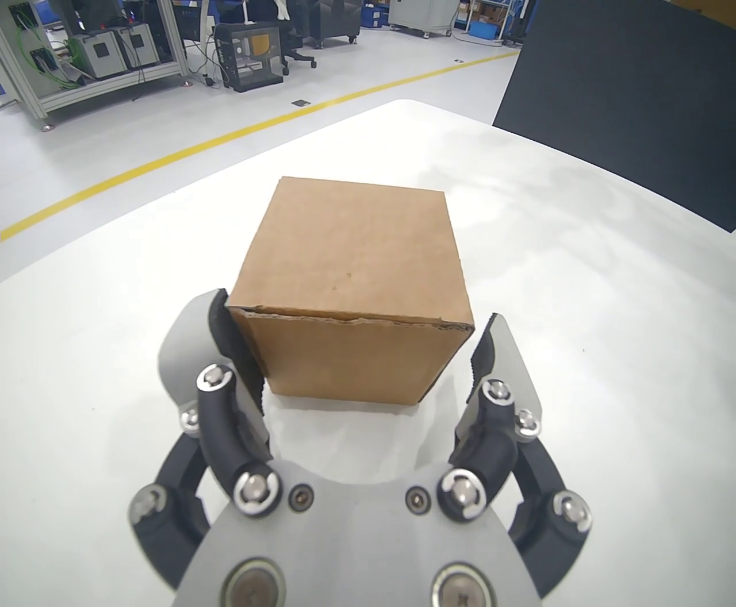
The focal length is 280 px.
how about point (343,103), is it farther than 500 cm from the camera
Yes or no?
no
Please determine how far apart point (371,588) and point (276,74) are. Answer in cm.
approx 329.4 cm
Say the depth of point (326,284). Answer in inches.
I'd estimate 3.7 in.
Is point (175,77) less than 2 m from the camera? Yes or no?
no
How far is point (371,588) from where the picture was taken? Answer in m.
Roughly 0.048 m from the viewpoint.
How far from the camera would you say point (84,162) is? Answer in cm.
145.8 cm.
